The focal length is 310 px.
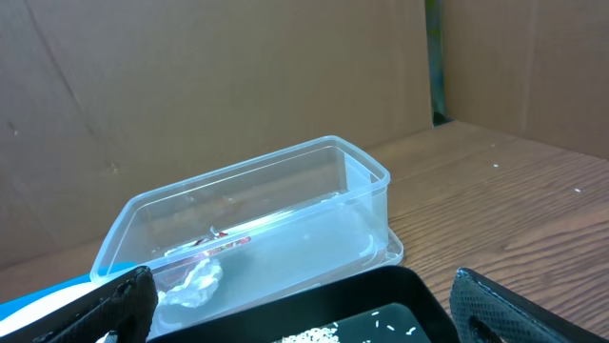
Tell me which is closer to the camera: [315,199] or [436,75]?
[315,199]

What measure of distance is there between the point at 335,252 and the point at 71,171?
48.5 cm

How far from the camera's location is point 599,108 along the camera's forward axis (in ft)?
1.417

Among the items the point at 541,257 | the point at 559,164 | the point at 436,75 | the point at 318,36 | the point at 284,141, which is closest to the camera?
the point at 541,257

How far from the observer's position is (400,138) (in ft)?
2.286

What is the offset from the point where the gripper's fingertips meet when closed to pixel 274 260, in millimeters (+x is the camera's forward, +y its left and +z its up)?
(225, 28, -59)

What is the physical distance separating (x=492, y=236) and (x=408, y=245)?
95 millimetres

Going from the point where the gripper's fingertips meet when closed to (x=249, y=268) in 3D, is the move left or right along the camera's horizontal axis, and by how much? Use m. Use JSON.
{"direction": "left", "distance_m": 0.053}

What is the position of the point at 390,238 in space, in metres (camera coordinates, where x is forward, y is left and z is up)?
(0.371, -0.107, -0.082)

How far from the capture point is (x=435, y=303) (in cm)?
24.8

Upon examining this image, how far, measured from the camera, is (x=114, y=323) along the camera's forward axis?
76 millimetres

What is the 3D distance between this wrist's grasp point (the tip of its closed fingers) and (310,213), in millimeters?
211

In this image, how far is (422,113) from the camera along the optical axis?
70.4 centimetres

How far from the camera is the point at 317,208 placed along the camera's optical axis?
0.308 m

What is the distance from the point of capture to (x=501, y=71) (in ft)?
1.837

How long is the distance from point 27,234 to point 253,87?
0.484 metres

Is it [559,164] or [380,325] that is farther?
[559,164]

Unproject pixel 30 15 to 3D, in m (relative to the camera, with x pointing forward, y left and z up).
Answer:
(0.447, 0.395, 0.225)

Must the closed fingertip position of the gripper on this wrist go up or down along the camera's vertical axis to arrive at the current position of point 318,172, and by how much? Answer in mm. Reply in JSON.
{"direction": "up", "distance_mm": 31}

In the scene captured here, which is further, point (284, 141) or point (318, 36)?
point (284, 141)

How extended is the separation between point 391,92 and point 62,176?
64.7 cm

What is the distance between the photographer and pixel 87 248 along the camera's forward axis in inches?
21.98

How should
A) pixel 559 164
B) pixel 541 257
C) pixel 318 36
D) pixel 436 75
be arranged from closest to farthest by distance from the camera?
pixel 541 257, pixel 559 164, pixel 318 36, pixel 436 75

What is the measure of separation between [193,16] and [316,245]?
425mm

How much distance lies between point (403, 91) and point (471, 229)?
0.380 meters

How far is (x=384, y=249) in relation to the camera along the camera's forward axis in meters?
0.366

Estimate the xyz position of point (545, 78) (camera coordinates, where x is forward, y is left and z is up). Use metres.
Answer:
(0.489, -0.390, 0.146)
